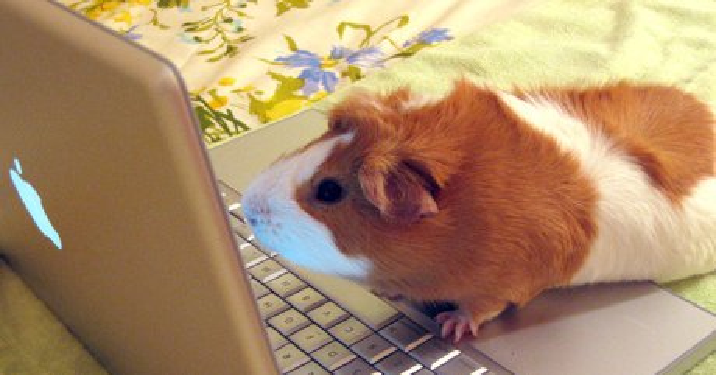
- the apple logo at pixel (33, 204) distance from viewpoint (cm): 46
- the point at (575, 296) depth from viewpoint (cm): 50
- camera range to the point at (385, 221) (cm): 47
